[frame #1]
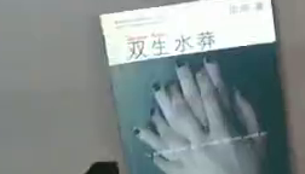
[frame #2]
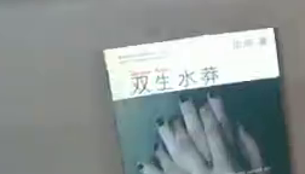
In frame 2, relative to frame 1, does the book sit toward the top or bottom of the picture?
Bottom
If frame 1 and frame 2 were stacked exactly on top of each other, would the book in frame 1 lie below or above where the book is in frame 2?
Above
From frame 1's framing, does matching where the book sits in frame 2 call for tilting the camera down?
No
